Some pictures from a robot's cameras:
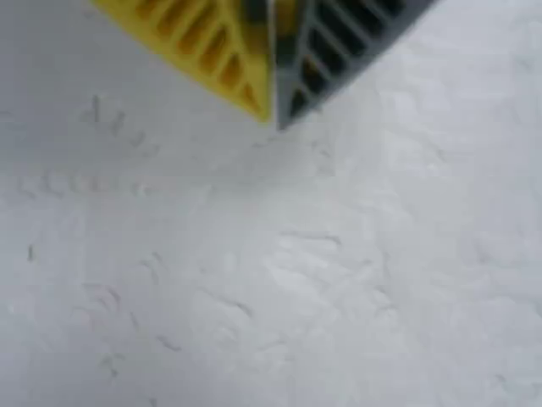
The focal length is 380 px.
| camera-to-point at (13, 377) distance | 14.6 cm |
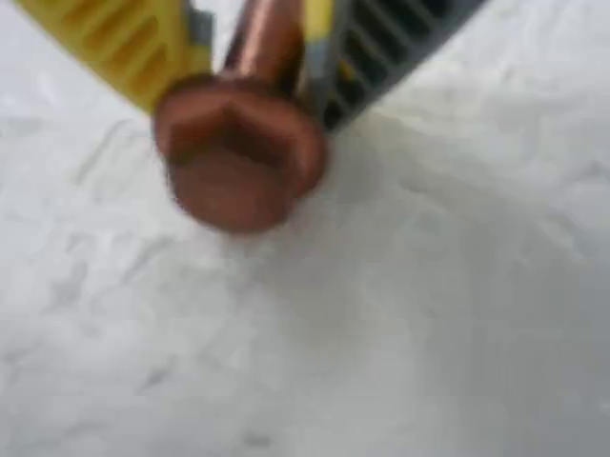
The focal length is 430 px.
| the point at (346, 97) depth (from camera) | 8.7 cm |
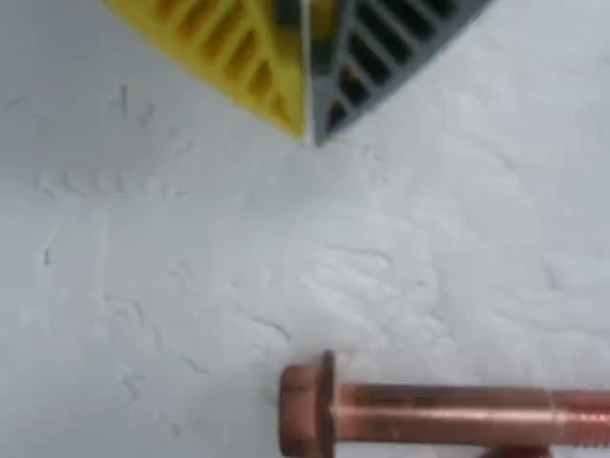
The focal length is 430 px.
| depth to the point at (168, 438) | 14.2 cm |
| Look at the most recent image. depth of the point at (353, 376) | 14.7 cm |
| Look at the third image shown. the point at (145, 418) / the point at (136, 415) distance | 0.3 cm |
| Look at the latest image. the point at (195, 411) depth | 14.4 cm |
